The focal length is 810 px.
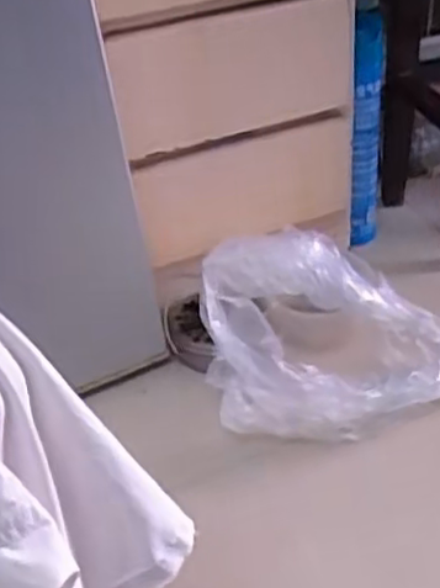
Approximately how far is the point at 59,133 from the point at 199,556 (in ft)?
1.645

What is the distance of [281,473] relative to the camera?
96.5 cm

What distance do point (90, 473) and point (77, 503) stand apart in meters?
0.027

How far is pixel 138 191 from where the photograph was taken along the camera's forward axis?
41.54 inches

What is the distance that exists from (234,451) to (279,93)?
1.462ft

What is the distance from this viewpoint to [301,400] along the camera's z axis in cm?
93.3

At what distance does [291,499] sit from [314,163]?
45.5 cm

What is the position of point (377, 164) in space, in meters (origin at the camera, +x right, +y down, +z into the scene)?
(0.241, -0.192, 1.261)

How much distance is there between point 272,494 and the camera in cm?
94.1

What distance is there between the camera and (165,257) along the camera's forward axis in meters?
1.123

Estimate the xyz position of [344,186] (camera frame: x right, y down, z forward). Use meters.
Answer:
(0.173, -0.144, 1.144)

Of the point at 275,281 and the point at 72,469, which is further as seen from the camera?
the point at 275,281

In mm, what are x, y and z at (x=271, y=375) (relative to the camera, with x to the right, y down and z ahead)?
(60, 95, 931)

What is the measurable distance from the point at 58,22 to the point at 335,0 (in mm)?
316

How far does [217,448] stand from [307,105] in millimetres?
442

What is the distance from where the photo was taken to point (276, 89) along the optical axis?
1.051 metres

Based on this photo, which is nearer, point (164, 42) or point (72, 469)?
point (72, 469)

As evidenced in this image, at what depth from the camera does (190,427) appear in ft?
3.361

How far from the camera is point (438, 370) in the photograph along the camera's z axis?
966 millimetres

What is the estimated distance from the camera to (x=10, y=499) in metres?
0.373
